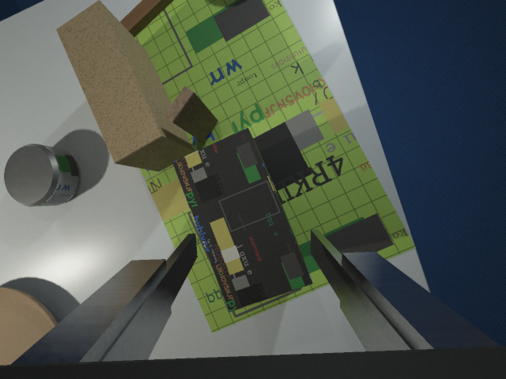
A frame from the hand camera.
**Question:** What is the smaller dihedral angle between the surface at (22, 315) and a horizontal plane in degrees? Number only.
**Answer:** 0

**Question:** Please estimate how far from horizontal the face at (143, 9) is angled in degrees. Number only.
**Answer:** 0

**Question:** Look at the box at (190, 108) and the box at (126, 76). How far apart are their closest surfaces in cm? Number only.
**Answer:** 1.0

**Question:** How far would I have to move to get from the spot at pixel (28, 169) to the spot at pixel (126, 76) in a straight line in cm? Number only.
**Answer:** 20.1

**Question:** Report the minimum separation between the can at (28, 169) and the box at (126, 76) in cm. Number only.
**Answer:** 10.7

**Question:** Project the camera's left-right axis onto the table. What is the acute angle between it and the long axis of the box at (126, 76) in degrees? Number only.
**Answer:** 63

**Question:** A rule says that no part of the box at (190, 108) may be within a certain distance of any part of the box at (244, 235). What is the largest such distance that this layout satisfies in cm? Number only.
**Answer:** 4.4

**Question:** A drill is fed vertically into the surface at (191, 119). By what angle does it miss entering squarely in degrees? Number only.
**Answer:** 90

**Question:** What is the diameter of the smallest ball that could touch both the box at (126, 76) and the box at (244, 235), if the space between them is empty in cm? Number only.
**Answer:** 3.7

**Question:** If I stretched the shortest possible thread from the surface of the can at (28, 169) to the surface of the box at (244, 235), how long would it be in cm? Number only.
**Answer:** 19.7

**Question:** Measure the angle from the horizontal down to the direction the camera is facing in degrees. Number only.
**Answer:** 82

